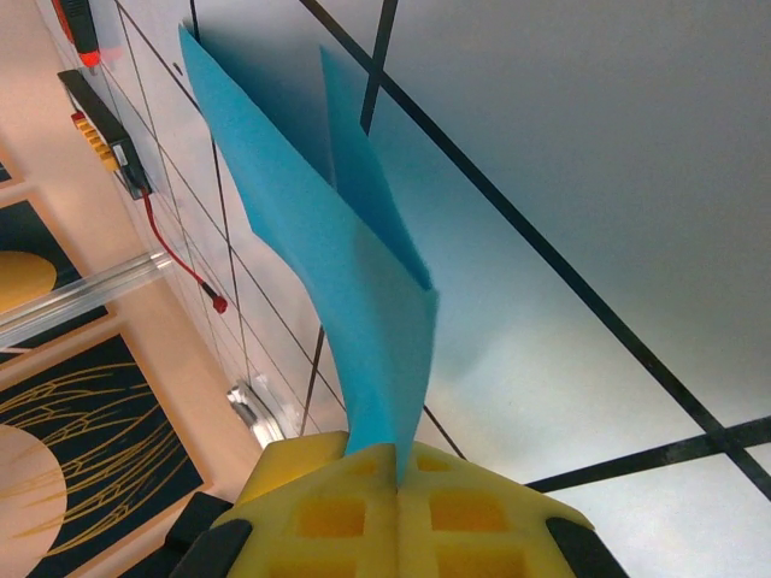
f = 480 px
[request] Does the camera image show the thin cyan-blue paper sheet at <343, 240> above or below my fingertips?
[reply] above
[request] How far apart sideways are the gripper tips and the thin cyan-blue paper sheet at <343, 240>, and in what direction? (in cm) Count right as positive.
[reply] -1.4
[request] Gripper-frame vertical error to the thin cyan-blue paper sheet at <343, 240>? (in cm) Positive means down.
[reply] -2.7
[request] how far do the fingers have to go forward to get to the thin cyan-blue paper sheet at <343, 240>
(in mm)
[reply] 56
